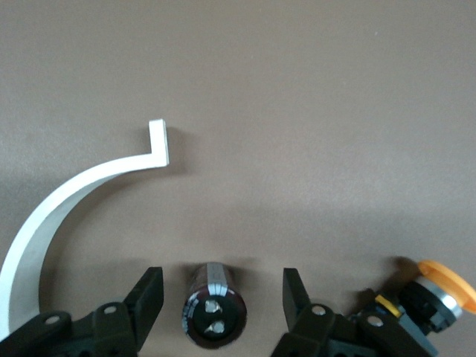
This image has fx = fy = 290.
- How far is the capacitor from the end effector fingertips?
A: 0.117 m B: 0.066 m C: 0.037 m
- C: 0.037 m
